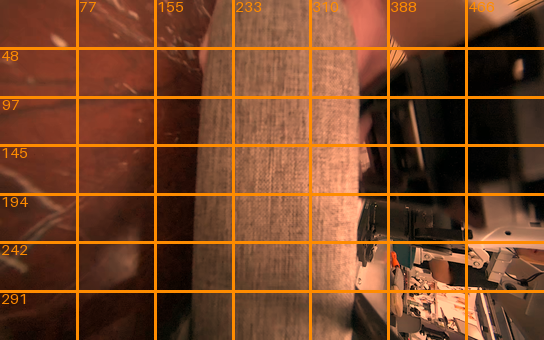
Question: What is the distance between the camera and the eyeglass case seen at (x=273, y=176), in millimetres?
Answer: 57 mm.

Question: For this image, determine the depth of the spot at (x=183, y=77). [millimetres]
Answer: 87 mm.

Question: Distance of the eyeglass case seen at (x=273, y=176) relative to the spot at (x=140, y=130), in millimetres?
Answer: 56 mm.

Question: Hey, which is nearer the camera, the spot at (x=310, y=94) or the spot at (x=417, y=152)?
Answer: The spot at (x=310, y=94).

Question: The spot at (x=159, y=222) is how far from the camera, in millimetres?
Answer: 79 mm.

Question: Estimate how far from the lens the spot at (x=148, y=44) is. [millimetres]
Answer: 76 mm.

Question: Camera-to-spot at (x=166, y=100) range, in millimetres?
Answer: 81 mm.

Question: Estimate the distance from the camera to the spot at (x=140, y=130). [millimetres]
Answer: 74 mm.

